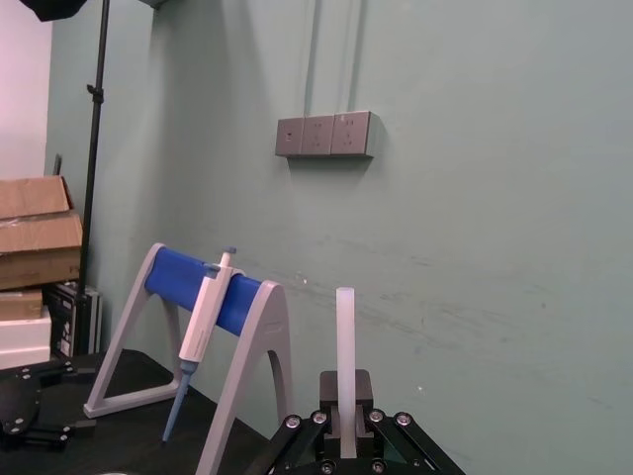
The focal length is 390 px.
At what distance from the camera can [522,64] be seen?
2.063 ft

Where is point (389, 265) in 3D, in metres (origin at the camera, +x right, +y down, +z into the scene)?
(0.137, 0.044, 0.776)

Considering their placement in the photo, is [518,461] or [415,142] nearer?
[518,461]

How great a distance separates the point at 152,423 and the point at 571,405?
2.091 feet

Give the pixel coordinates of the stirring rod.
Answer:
[345, 337]

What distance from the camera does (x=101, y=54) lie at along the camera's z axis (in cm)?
109.2

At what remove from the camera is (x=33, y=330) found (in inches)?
60.14

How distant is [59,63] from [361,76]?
2.067 metres

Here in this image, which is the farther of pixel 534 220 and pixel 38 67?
pixel 38 67

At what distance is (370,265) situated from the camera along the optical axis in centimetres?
80.3

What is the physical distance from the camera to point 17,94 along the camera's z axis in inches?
82.69

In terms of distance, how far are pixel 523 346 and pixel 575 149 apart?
1.028ft

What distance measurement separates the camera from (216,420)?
433 millimetres

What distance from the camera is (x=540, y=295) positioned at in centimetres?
60.3

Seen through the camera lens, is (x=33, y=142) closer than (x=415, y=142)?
No

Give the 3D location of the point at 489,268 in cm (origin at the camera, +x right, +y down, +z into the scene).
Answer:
(28.4, 4.2, 65.5)

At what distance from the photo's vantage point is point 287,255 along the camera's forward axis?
0.955 m

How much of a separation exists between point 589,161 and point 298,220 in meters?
0.585
